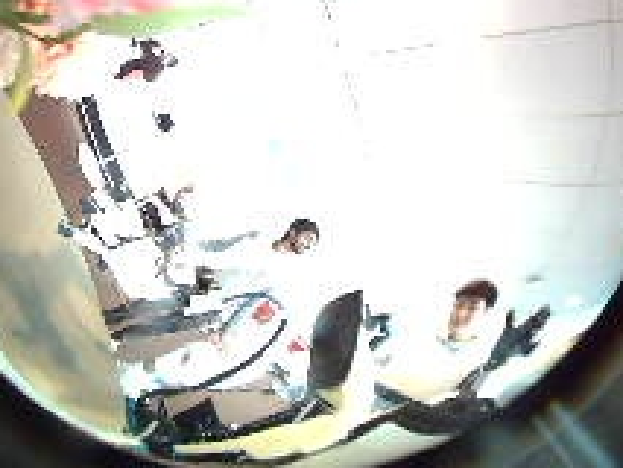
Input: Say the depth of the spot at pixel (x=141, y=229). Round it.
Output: 30 centimeters.
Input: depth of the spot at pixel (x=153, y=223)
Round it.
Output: 34 centimeters.
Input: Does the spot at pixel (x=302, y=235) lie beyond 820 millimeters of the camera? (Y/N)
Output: Y.
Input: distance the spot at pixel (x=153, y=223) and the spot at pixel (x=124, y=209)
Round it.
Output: 6 centimeters.
